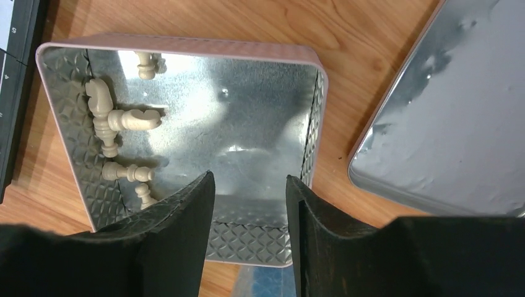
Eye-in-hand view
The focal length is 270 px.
* **side shift to align with the metal tin at x=438, y=154:** Right 15.1 cm
* **the metal tin at x=438, y=154 z distance from camera:** 21.4 cm
